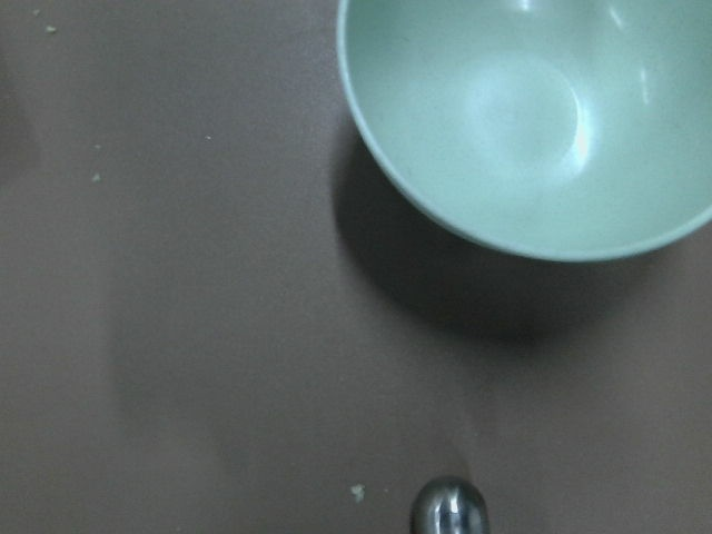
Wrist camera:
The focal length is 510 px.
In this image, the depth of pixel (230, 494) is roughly 187 millimetres.
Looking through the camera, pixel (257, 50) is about 210 millimetres away.
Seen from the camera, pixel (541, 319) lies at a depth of 196 millimetres.
